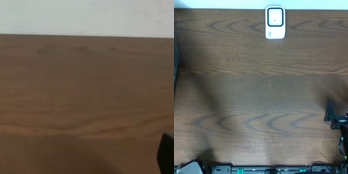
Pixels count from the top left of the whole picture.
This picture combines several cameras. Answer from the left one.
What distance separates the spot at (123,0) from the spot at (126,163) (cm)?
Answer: 39.5 cm.
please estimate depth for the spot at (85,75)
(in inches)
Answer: 17.8 in.
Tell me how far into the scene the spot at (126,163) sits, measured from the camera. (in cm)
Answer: 30.3 cm.
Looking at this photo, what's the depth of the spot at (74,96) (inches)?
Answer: 15.6 in.
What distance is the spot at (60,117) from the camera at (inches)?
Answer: 13.8 in.
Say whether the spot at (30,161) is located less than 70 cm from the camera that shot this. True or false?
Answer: True.
